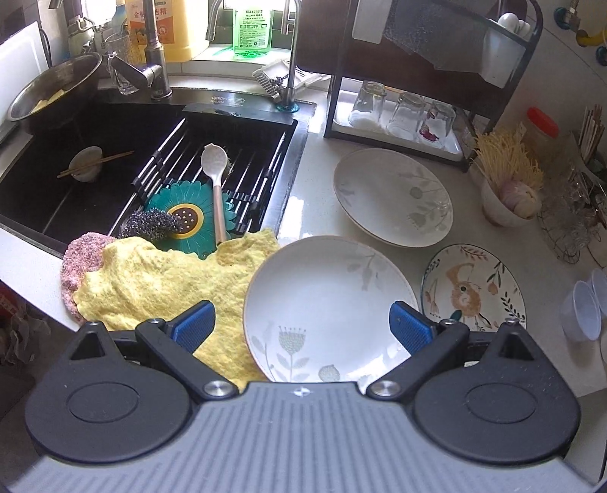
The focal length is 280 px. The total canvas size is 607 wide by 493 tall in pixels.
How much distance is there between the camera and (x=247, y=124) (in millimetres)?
510

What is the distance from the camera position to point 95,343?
74 millimetres

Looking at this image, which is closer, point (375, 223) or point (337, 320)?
point (337, 320)

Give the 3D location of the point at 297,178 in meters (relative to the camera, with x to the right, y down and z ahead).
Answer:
(-0.009, -0.090, 0.423)

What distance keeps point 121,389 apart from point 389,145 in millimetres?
521

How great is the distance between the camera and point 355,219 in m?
0.350

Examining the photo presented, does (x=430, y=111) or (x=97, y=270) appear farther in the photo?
(x=430, y=111)

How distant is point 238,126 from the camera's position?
0.516m

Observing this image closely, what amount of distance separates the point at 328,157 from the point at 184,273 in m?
0.293

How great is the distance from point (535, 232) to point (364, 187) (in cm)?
38.9

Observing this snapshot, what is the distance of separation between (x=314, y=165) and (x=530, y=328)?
442mm

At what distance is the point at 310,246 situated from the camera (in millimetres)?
322

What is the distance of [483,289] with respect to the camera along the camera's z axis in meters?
0.344

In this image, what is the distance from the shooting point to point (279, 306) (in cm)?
29.6

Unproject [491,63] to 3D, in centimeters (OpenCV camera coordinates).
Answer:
(29.9, -27.8, 31.4)

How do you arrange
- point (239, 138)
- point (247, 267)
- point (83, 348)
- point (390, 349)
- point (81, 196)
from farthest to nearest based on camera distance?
1. point (81, 196)
2. point (239, 138)
3. point (247, 267)
4. point (390, 349)
5. point (83, 348)

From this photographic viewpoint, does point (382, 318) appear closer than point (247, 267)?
Yes

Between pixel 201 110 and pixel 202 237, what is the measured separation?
0.266 metres

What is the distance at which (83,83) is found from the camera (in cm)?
42.1

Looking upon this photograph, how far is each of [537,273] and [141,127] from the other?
0.895m

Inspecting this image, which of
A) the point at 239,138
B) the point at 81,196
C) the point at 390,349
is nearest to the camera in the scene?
the point at 390,349

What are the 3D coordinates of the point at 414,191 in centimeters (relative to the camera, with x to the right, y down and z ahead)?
(17.8, -7.5, 42.8)

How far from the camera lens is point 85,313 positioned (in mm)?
255
